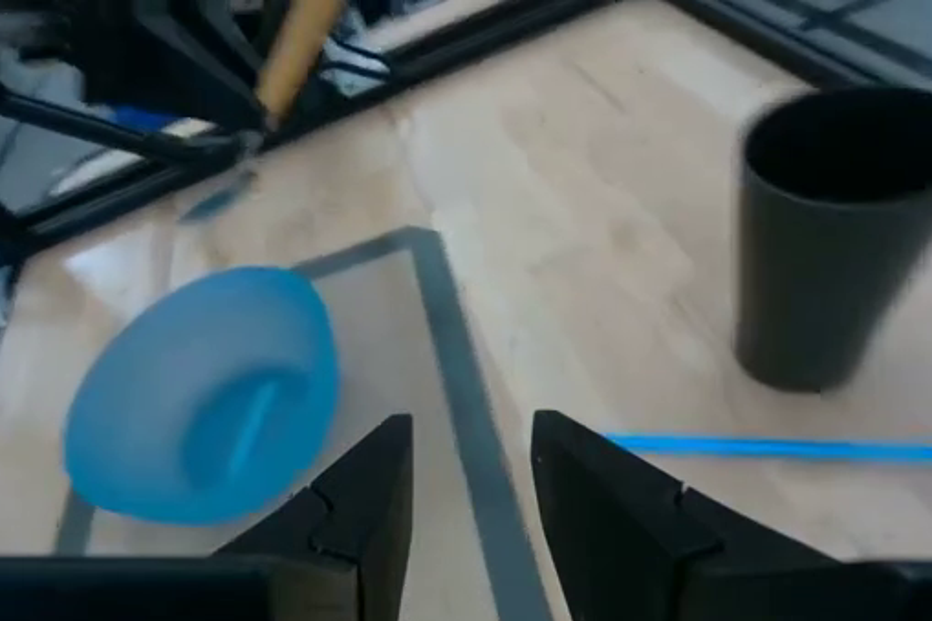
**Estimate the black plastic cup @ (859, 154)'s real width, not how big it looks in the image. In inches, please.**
2.9

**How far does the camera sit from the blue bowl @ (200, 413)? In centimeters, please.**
40.9

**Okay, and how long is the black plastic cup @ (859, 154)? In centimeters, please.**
13.6

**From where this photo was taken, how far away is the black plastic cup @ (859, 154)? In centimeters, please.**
25.2

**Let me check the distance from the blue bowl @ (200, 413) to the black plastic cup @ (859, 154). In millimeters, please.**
396

